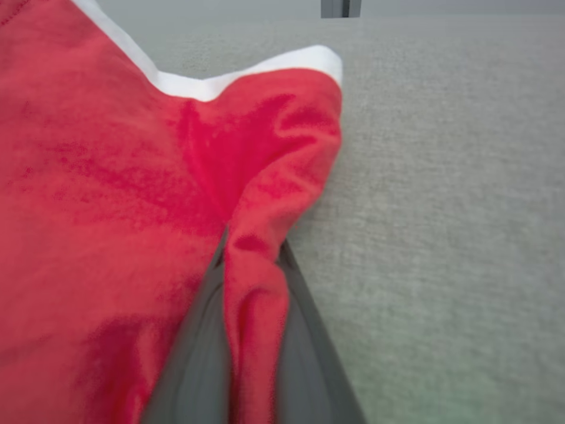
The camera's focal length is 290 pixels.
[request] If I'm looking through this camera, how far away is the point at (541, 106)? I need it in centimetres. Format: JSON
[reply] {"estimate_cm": 13.6}
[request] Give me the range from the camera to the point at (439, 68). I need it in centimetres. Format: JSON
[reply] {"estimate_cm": 16.2}
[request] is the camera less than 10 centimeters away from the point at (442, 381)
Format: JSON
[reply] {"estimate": true}
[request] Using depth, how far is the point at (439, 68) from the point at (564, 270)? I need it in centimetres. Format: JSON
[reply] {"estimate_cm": 12.1}
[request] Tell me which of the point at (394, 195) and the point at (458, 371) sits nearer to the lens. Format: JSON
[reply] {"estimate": "point at (458, 371)"}
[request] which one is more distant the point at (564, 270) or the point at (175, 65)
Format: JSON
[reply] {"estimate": "point at (175, 65)"}
